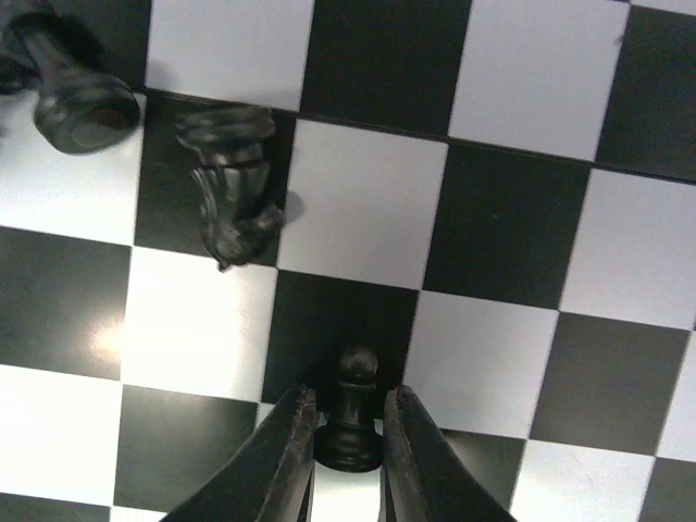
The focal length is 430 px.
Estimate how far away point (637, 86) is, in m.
0.088
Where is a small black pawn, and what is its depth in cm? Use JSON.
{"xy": [349, 443], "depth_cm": 8.4}
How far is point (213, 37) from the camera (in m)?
0.085
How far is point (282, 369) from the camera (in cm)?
9.6
